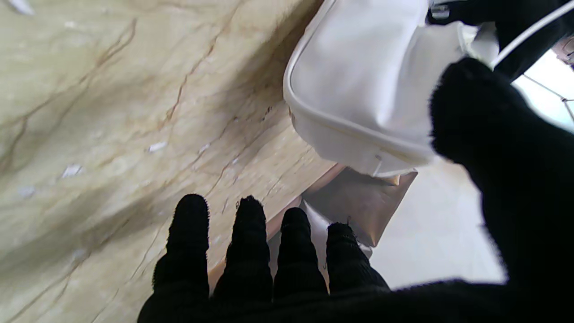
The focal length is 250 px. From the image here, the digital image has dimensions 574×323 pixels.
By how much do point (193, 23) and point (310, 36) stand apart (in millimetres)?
76

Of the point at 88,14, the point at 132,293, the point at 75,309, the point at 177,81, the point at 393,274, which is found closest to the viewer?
the point at 88,14

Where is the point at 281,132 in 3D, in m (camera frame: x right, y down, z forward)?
(-0.006, -0.035, 0.305)

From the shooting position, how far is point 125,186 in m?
0.173

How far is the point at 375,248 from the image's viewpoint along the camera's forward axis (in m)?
0.588

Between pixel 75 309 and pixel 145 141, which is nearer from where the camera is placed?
pixel 145 141

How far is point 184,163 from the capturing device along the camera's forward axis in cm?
20.6

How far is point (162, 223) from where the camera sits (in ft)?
0.777

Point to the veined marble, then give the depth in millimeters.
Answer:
(112, 111), 132 millimeters

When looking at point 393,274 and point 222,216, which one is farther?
point 393,274

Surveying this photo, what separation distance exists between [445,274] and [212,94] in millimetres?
656

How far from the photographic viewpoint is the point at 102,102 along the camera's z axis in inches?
4.92

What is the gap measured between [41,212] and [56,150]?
0.144 ft

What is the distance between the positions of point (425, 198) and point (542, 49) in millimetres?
625

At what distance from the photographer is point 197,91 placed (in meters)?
0.167

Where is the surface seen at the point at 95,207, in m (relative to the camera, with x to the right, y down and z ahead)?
(-0.130, 0.032, 0.165)

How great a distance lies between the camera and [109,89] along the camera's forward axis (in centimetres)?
12.4

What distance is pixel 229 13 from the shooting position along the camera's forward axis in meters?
0.147
